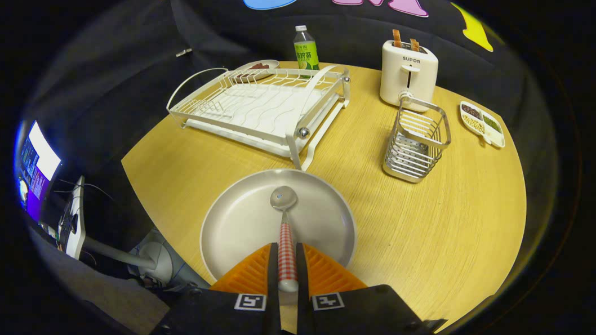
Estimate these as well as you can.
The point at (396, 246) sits 18.6 centimetres from the camera.
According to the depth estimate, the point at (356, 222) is 22.0 centimetres from the camera.
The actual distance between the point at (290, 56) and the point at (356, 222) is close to 80.8 centimetres.
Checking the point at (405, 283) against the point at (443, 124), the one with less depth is the point at (405, 283).
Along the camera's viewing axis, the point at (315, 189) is 25.2 centimetres out.
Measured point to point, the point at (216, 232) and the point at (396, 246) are 24.2 centimetres apart.
